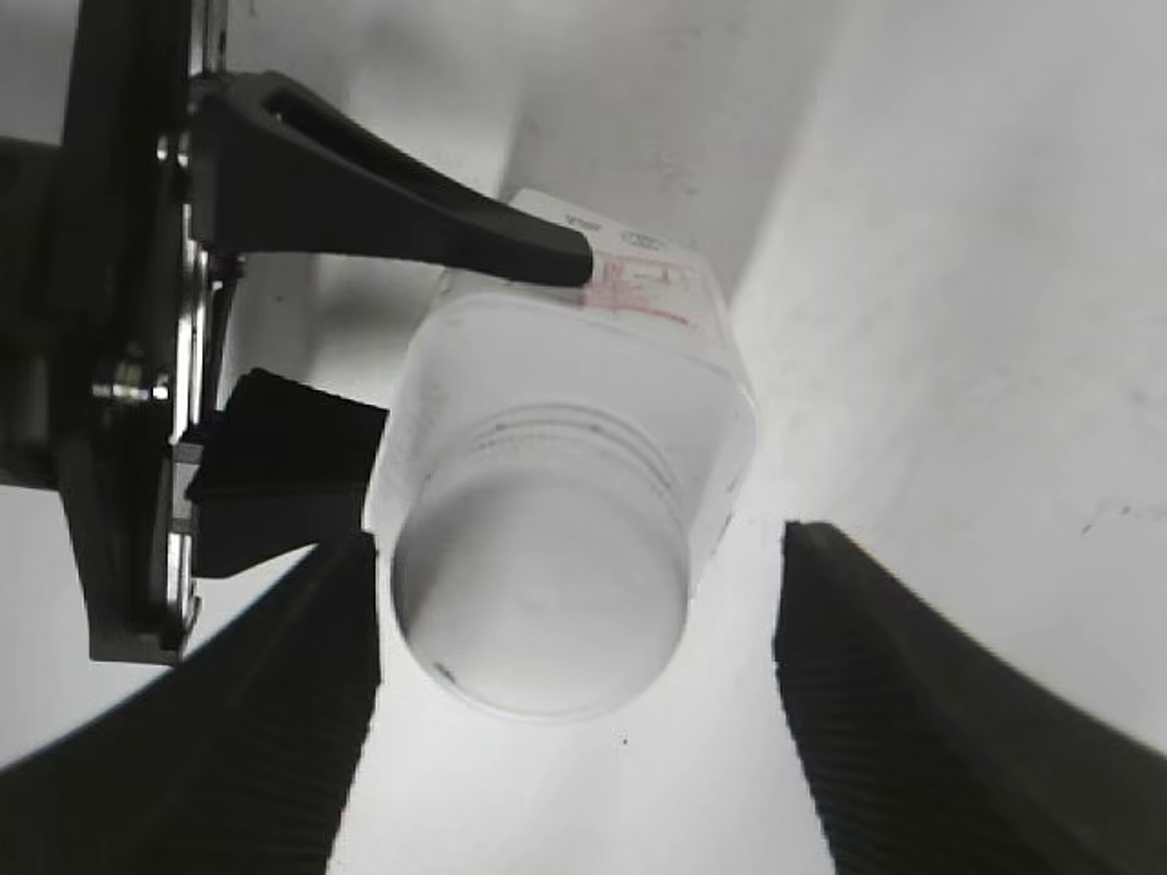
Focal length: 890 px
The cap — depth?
11.7cm
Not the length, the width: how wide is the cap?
3.9cm
